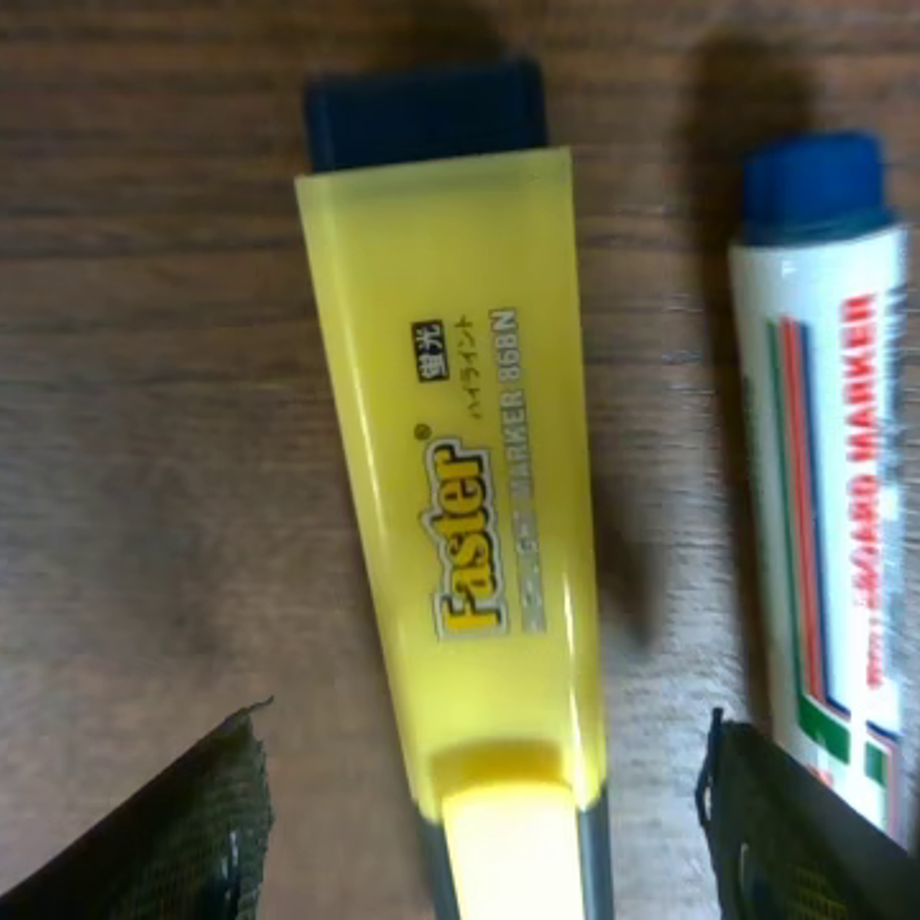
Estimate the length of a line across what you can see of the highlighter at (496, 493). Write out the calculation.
Actual span ≈ 2.4 cm
Endpoints: (356, 502), (588, 488)
Span in pixels = √((588 − 356)² + (502 − 488)²) = 232 px
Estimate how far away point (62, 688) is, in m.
0.11
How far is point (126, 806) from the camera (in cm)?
7.0
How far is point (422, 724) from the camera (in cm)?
9.5
